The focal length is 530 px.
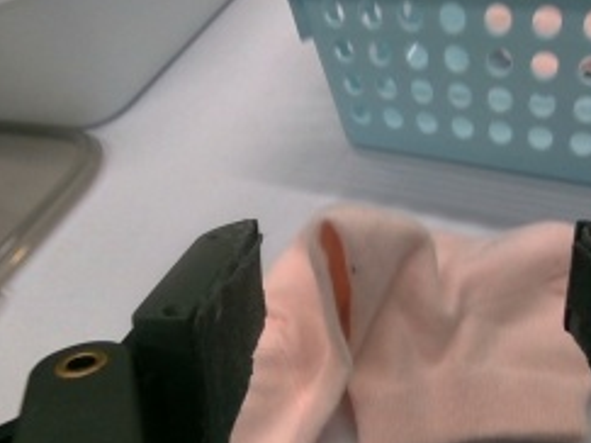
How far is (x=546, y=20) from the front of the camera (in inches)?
5.89

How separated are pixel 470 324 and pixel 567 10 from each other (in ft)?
0.321

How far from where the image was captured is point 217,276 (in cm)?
8.1

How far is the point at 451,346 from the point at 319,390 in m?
0.042

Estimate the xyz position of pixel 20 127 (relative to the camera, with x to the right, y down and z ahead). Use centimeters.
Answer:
(-15.7, -5.4, 33.3)

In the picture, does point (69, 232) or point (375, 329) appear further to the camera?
point (69, 232)

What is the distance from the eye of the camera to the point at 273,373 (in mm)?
165

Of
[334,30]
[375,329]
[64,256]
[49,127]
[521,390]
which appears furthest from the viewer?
[49,127]

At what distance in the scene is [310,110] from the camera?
0.899ft

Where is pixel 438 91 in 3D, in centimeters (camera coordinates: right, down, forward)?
(5.4, -4.8, 19.2)

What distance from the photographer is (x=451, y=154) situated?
0.214m

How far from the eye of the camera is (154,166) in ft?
0.911

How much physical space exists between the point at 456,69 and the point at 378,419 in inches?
4.69

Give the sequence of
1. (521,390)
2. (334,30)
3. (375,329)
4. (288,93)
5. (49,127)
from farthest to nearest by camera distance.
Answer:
(49,127), (288,93), (334,30), (375,329), (521,390)

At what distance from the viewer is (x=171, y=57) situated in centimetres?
34.4

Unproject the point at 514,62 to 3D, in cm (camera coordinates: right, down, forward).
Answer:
(7.2, -5.2, 16.5)

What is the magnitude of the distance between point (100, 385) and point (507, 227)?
0.160m

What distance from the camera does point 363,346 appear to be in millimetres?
162

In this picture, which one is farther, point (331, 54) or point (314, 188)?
point (314, 188)

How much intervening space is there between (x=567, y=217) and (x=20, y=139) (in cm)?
29.4

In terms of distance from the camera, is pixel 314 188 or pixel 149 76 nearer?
pixel 314 188

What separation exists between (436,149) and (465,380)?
102 millimetres

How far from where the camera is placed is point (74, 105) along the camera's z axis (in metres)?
0.306
